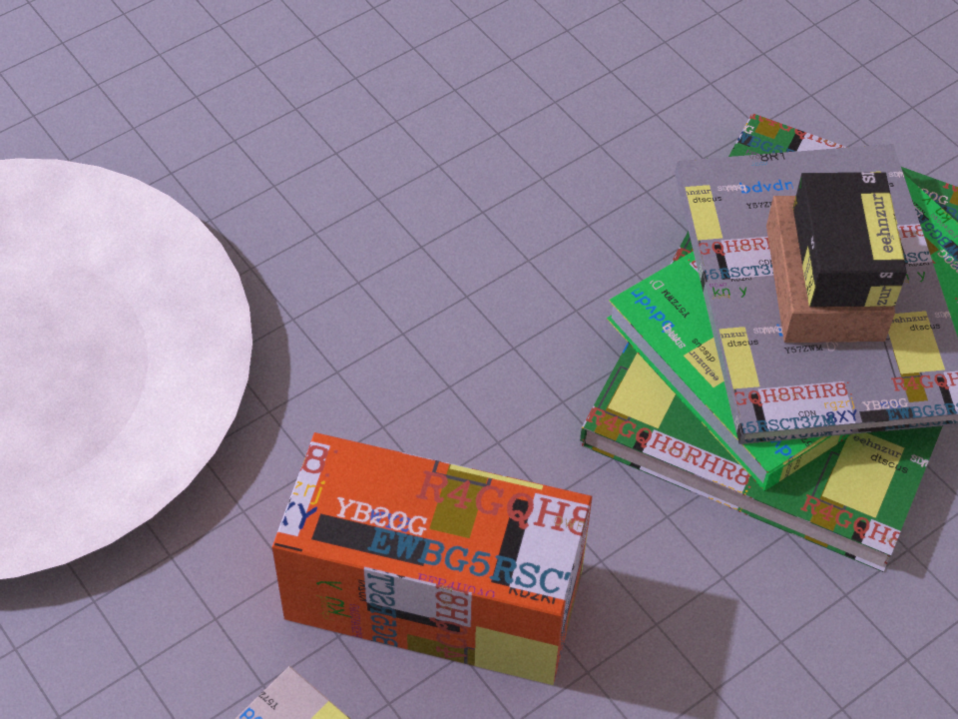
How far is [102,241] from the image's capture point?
0.940 metres

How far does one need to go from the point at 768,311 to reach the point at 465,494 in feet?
0.651

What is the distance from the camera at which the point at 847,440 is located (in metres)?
0.866

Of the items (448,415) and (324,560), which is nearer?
(324,560)

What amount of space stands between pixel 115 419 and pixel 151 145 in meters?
0.188

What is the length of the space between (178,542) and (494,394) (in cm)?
17.7

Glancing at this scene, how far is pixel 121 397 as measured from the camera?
0.889 metres

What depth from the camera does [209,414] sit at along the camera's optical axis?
2.852 feet

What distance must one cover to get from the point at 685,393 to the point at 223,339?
0.237 meters

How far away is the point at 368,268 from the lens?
37.17 inches

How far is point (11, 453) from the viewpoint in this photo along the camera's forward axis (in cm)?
86.9

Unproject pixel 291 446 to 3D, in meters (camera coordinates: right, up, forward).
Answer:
(-0.094, -0.044, 0.879)

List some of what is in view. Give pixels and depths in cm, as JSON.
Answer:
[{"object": "book", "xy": [813, 372], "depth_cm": 85.6}]

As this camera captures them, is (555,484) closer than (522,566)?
No

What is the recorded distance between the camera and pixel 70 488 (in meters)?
0.855

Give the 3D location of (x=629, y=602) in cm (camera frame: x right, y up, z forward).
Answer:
(7.2, -11.6, 83.3)

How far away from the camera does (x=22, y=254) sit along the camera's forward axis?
0.940 metres

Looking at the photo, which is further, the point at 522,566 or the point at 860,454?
the point at 860,454
